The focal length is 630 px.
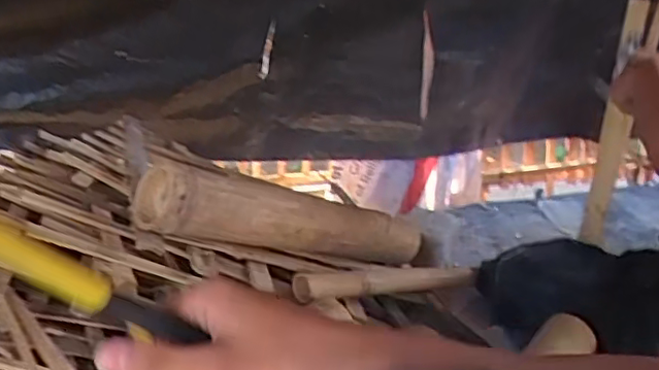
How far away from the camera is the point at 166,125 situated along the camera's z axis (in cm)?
203.6

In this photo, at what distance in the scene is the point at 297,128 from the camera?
1.964 meters

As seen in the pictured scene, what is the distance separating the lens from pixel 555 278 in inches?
34.79

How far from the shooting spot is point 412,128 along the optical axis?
1.954 meters

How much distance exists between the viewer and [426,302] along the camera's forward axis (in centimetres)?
103.4

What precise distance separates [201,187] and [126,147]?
14.51 inches

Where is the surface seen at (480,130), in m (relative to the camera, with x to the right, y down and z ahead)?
(0.511, -0.186, 2.141)

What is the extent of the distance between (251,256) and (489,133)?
1463mm

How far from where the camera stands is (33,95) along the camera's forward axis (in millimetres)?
1786

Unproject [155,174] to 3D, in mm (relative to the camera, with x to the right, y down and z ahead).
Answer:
(-212, -13, 759)

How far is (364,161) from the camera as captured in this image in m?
2.014

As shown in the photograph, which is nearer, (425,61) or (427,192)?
(425,61)

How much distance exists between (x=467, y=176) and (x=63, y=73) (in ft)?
4.270

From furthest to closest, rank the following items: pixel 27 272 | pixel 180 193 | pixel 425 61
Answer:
pixel 425 61, pixel 180 193, pixel 27 272

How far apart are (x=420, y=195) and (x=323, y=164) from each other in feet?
1.108

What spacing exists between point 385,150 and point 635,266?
1141 mm

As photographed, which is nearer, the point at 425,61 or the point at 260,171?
the point at 425,61

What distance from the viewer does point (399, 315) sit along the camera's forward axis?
1.026 m

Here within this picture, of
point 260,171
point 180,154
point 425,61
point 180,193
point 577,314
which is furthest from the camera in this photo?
point 260,171

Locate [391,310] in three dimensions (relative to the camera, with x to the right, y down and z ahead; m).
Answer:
(0.102, 0.207, 1.032)

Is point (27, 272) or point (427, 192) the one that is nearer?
point (27, 272)

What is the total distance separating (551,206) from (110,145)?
101.8cm

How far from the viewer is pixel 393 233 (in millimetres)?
1057
